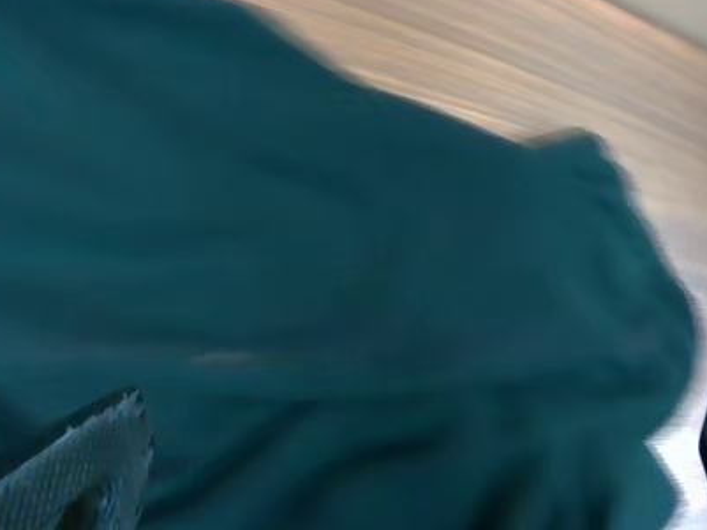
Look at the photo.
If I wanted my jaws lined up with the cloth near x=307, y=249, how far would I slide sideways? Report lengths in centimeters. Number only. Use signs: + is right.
-5.8

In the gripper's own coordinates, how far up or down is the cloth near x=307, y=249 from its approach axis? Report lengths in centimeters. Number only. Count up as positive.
-6.3

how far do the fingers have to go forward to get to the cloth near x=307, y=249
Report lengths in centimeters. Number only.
16.8

